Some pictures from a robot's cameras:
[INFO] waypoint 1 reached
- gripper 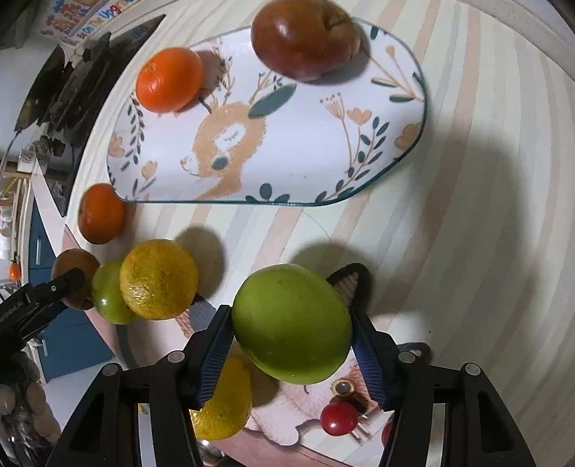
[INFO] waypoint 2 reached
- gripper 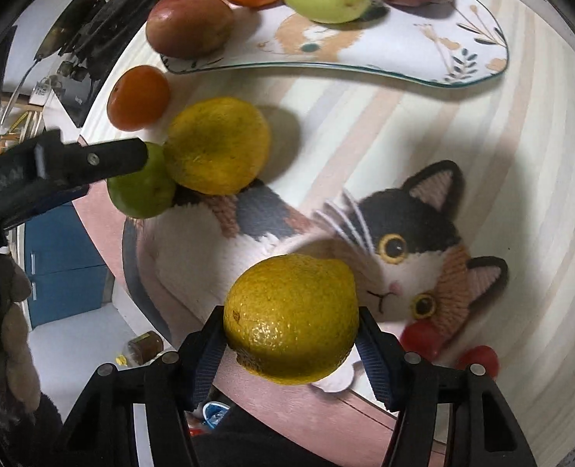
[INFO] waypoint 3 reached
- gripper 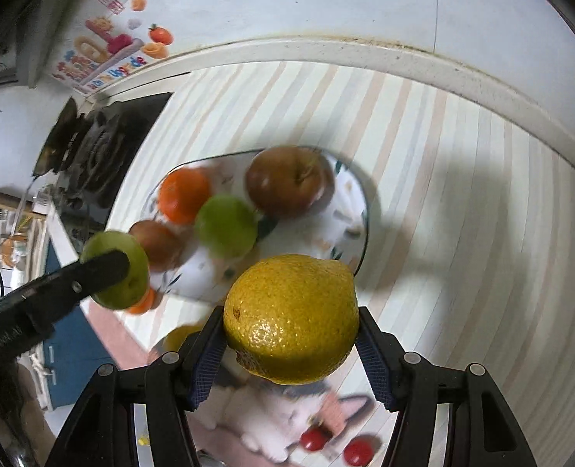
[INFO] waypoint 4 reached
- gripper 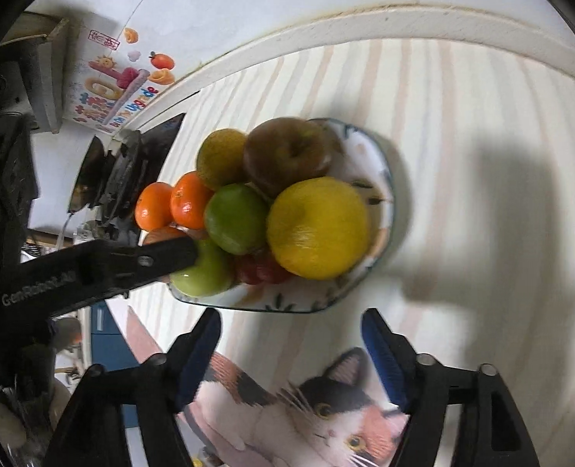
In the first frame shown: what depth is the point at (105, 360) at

About 121.0 cm.

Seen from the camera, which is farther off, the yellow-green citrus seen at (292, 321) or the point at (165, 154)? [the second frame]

The point at (165, 154).

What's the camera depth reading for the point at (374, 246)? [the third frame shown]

About 20.5 cm.

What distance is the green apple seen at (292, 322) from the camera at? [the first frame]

About 8.7 cm.

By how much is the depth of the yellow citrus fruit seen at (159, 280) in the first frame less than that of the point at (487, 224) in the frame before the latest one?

4.3 cm.

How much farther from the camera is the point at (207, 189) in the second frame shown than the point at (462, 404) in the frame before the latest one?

6.9 cm.

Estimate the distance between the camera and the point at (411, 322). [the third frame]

About 17.9 cm.

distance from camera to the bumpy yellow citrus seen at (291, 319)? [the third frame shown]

About 8.1 cm.

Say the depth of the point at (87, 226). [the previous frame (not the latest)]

About 39.1 cm.

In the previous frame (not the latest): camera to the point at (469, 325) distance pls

About 15.8 cm.

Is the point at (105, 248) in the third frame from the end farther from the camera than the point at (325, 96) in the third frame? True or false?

False.

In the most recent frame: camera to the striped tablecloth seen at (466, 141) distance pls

About 13.7 cm.

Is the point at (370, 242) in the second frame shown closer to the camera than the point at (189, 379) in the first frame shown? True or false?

False.

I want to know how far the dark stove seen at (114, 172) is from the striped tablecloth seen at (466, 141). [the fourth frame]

About 74.5 cm.

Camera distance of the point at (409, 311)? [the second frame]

About 11.9 cm.

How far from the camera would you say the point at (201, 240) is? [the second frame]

About 16.0 cm.

